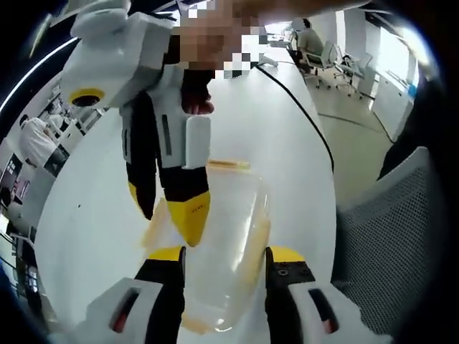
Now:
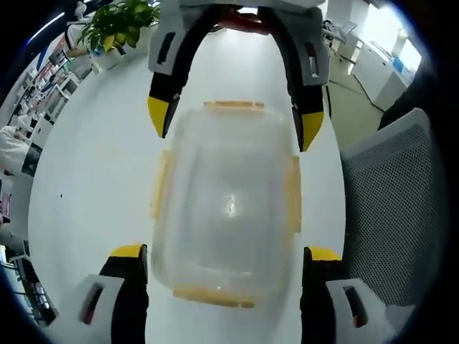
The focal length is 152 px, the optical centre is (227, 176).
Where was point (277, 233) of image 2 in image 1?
[254, 281]
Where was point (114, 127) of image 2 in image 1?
hidden
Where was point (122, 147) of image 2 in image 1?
hidden
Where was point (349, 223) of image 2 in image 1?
[339, 277]
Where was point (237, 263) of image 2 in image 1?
[213, 299]
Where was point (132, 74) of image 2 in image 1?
hidden
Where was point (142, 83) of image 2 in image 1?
hidden
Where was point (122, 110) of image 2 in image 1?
hidden
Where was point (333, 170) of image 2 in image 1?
[324, 225]
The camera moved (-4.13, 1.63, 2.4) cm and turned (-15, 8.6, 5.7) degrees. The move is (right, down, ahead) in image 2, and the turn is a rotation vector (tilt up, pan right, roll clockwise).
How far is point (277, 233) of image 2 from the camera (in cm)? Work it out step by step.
Match in image 1: (254, 281)
Lens distortion: too large to triangulate
Depth by eye ≈ 16.8 cm
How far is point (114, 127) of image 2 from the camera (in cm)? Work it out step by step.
Match in image 1: hidden, so can't triangulate
Depth by eye ≈ 25.2 cm
